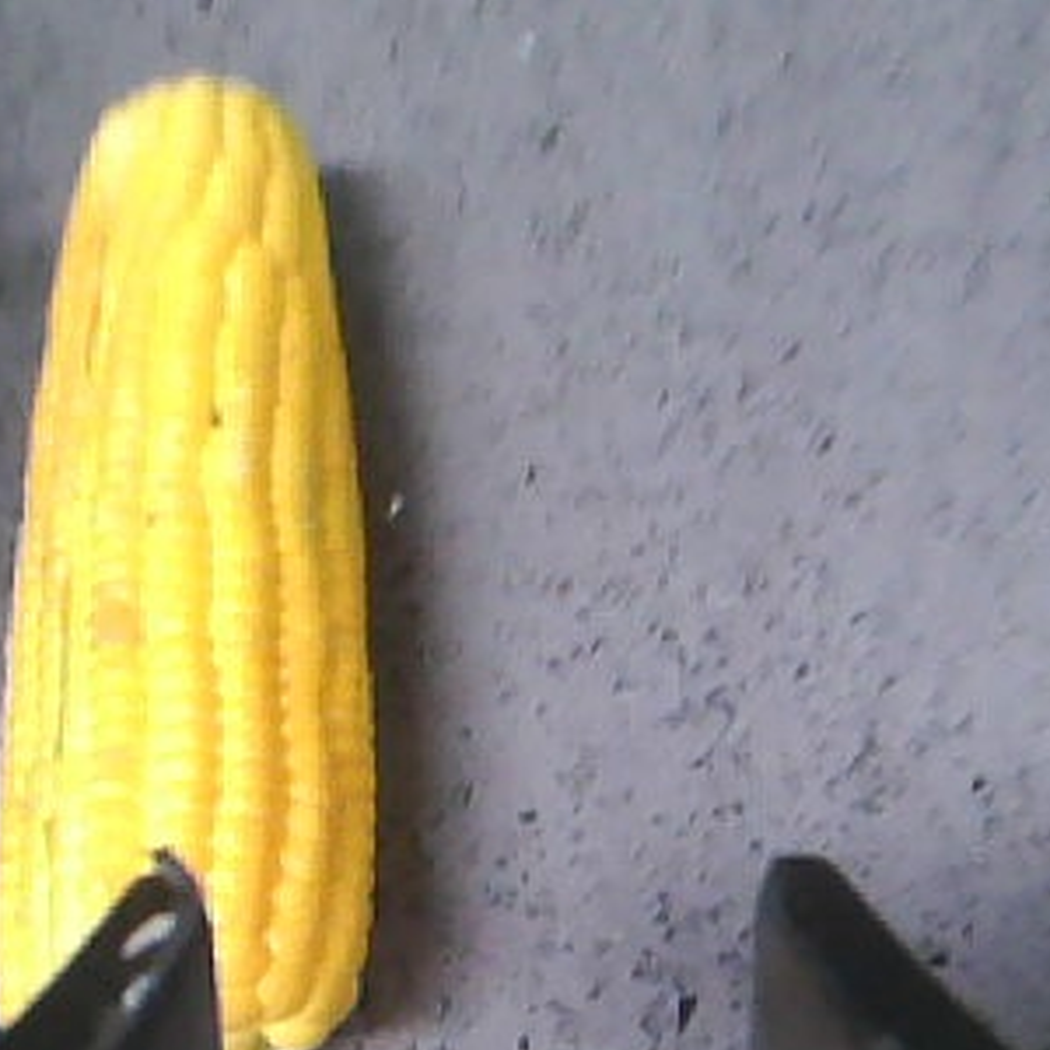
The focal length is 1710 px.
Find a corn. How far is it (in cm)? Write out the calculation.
Pixel: (187, 712)
Endpoints: (20, 558), (362, 585)
Span in the image = √((362 - 20)² + (585 - 558)²) = 343 px
Physical span ≈ 4.7 cm
Distance = focal length · physical span / span in the image = 1710 · 4.7 / 343 = 23.4 cm
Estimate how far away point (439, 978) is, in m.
0.246
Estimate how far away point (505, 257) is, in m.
0.304
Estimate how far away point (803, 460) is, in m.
0.278
